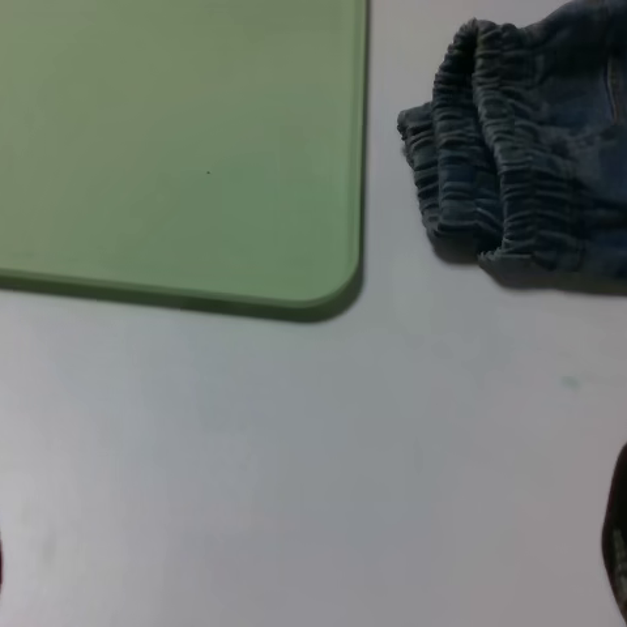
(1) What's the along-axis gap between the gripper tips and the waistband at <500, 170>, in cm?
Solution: Around 26.2 centimetres
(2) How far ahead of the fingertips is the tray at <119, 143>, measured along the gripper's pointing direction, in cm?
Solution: Around 33.4 centimetres
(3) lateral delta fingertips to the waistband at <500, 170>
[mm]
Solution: Right 105 millimetres
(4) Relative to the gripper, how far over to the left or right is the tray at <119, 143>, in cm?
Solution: Left 8.4 centimetres
